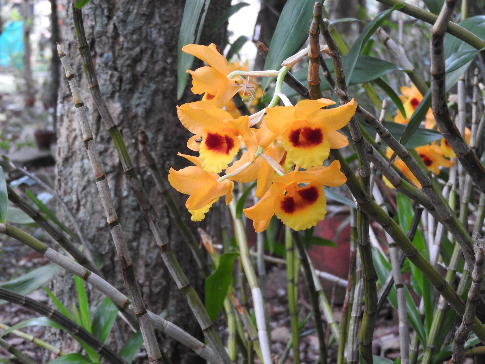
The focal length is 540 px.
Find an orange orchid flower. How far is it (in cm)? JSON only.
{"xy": [297, 198], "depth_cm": 28.1}
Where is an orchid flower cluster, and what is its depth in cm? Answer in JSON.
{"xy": [263, 143], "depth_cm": 25.8}
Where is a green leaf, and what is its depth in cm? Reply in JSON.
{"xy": [359, 75], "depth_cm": 36.1}
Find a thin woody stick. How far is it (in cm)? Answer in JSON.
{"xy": [423, 180], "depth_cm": 29.2}
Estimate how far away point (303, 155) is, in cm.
25.5
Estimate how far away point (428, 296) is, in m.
0.42
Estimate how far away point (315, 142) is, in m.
0.26
